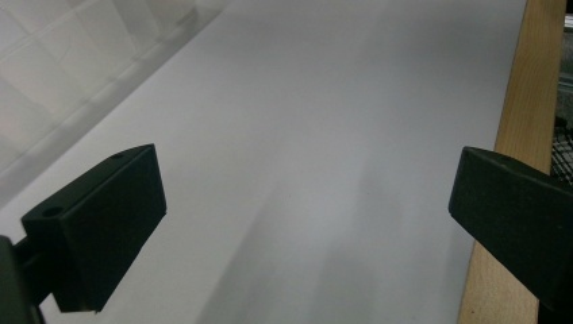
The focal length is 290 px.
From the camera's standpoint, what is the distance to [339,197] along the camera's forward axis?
14.5cm

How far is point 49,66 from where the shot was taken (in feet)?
0.559

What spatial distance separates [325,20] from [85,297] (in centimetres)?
23.6

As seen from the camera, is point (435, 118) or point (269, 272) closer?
point (269, 272)

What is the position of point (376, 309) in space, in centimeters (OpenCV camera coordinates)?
(3.6, 5.9, 11.6)

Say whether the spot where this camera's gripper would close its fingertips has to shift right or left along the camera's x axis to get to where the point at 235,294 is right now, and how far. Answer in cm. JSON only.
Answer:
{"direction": "left", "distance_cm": 3.1}

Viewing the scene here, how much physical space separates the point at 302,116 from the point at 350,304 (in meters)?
0.106

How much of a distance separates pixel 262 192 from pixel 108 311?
0.084 meters

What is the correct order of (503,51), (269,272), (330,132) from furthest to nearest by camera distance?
1. (503,51)
2. (330,132)
3. (269,272)

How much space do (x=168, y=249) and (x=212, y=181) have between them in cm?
4.0

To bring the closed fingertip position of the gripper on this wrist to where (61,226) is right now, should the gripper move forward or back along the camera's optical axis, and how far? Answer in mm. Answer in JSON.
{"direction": "back", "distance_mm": 55}

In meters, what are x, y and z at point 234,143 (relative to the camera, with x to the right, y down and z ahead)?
(-0.030, -0.011, 0.170)

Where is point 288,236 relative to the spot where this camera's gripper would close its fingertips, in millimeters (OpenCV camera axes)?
(-9, 33, 25)

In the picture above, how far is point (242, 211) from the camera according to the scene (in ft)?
0.477

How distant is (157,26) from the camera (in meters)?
0.228

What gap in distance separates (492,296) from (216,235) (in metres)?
0.119

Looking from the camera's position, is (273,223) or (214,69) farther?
(214,69)

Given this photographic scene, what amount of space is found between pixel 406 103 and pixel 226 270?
0.139m

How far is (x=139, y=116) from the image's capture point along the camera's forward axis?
0.189 meters

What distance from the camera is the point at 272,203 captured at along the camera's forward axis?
5.78 inches

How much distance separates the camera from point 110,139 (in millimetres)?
180

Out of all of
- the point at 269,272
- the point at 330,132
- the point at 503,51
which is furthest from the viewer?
the point at 503,51

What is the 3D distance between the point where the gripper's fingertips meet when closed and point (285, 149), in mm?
55

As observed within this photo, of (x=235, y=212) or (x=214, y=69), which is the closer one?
(x=235, y=212)

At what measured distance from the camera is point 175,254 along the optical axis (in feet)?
0.444

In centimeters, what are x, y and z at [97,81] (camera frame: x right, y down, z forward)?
(-13.0, -5.6, 20.1)

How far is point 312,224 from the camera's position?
0.455 feet
